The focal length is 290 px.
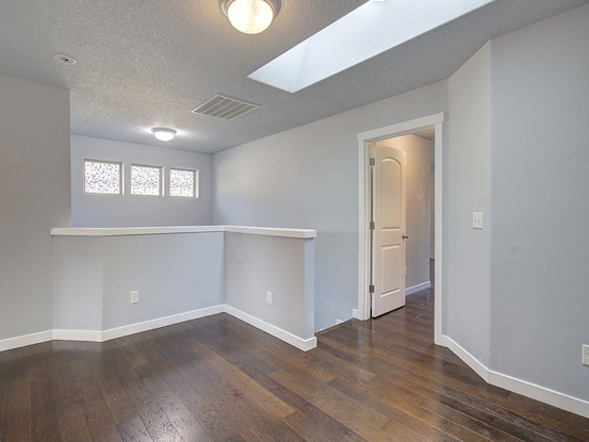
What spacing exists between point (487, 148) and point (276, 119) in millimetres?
2466

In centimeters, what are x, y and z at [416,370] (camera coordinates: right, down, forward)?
(97, 119, 239)

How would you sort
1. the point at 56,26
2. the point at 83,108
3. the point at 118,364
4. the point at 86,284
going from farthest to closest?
1. the point at 83,108
2. the point at 86,284
3. the point at 118,364
4. the point at 56,26

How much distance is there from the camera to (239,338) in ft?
9.45

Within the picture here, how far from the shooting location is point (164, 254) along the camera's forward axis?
315 centimetres

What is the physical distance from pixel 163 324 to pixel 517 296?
3235mm

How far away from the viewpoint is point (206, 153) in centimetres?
593

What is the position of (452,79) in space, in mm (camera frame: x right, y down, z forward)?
(1405, -1276, 2707)

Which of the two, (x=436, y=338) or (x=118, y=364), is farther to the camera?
(x=436, y=338)

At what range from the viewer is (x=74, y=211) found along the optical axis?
14.5 feet

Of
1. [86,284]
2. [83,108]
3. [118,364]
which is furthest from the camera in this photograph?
[83,108]

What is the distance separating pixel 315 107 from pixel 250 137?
168 centimetres

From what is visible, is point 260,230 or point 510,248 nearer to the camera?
point 510,248

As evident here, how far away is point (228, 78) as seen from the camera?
265 centimetres

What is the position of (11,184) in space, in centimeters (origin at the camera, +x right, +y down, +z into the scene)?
(-262, -33, 251)

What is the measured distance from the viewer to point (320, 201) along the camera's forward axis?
392cm

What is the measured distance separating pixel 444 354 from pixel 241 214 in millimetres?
3779

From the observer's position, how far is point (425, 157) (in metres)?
5.00

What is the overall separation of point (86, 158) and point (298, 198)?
351 centimetres

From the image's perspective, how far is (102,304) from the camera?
2.76 meters

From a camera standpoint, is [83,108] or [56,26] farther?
[83,108]

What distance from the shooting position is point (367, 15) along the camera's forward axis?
2383 millimetres

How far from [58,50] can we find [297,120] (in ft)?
8.49
